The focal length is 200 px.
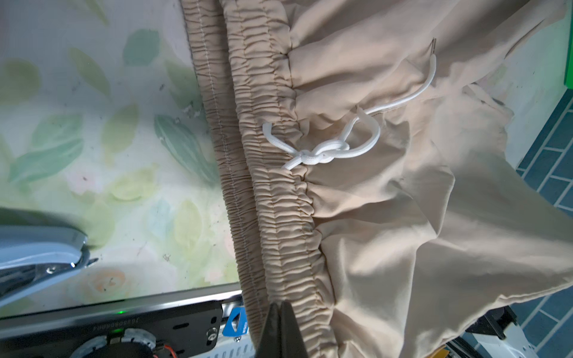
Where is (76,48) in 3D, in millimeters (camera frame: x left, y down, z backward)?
(116, -78, -115)

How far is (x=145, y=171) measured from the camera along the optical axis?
0.505ft

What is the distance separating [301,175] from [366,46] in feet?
0.336

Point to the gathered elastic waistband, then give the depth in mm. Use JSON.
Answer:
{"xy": [272, 201], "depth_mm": 122}

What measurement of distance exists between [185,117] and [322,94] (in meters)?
0.103

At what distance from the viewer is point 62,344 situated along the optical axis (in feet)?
0.544

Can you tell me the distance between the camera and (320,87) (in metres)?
0.142

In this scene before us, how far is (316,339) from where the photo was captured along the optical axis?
0.353ft

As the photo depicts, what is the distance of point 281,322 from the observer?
78 millimetres

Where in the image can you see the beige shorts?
(403, 217)

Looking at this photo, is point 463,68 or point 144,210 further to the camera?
point 463,68

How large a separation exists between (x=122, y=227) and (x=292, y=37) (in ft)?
0.601

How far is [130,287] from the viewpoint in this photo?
0.183 metres

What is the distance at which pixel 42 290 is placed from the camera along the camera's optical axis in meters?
0.152

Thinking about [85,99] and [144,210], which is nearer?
[85,99]

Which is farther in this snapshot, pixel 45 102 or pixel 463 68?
pixel 463 68

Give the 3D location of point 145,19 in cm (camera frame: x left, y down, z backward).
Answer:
(8.2, -9.9, -12.3)

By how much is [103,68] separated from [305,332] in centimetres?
18.5

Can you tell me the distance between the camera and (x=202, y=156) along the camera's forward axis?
169mm

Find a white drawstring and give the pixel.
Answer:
(322, 153)
